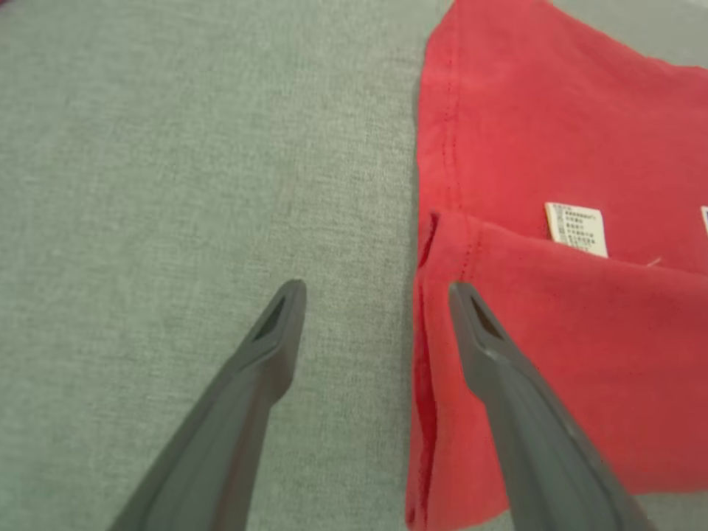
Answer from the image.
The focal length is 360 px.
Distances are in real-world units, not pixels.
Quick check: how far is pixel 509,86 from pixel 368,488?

Roughly 18.6 centimetres.

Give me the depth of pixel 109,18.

Roughly 17.0 centimetres.

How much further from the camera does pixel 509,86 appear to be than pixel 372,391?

Roughly 5.0 centimetres.

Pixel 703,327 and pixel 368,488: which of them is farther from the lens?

Pixel 703,327.

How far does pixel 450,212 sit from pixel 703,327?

Roughly 11.7 centimetres.

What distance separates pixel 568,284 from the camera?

Roughly 13.0 centimetres.

